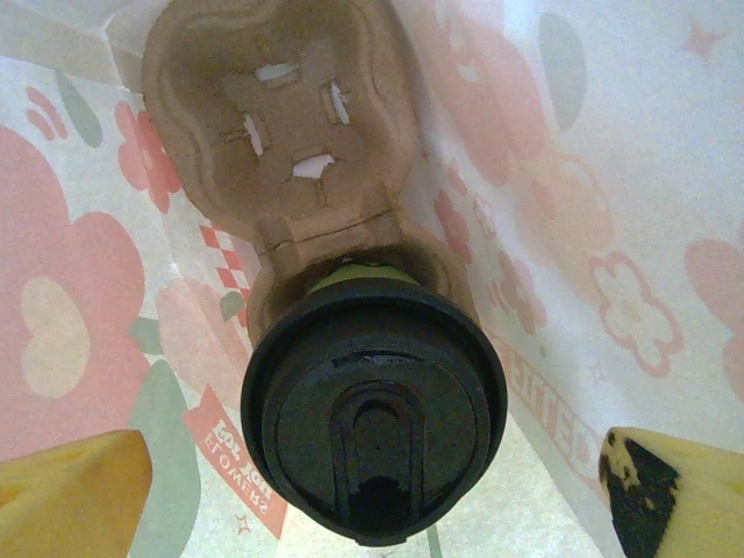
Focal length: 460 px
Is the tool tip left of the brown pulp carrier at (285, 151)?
Nope
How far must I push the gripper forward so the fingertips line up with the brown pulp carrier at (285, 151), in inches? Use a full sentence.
The axial distance from the jaws to the brown pulp carrier at (285, 151) is 6.9 inches.
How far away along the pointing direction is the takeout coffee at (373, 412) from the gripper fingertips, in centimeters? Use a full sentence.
Projected onto the approach axis, the distance from the fingertips to the takeout coffee at (373, 412) comes to 3.7 centimeters.
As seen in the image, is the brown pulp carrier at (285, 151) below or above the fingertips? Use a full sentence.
The brown pulp carrier at (285, 151) appears above the fingertips in the image.
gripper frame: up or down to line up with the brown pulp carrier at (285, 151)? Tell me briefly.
It's up.
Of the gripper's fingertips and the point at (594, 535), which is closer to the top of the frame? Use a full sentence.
The gripper's fingertips are nearer the top of the frame than the point at (594, 535).
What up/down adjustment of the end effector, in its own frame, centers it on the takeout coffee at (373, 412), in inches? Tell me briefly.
Move the gripper 0.9 inches down.
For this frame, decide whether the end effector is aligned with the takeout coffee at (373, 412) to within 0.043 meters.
Yep
